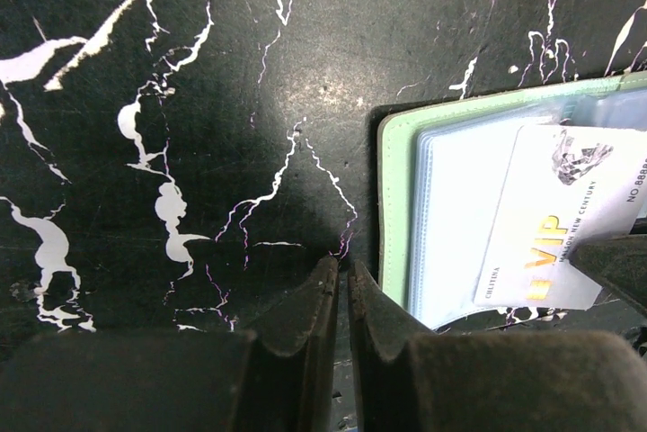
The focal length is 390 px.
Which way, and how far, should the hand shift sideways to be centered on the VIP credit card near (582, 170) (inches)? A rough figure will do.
3 inches to the right
